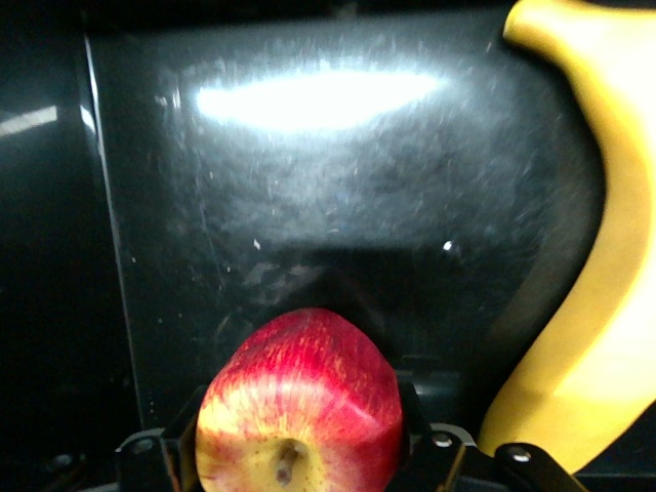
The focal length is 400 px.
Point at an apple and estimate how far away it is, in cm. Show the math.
Pixel: (302, 405)
Opposite edges: (203, 400), (401, 400)
Size in pixels = 401 - 203 = 198 px
Physical size ≈ 6.5 cm
Depth = focal length × physical size / size in pixels = 400 × 6.5 / 198 = 13.1 cm
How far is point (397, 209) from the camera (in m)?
0.168
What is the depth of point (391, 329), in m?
0.178
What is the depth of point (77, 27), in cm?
16.2
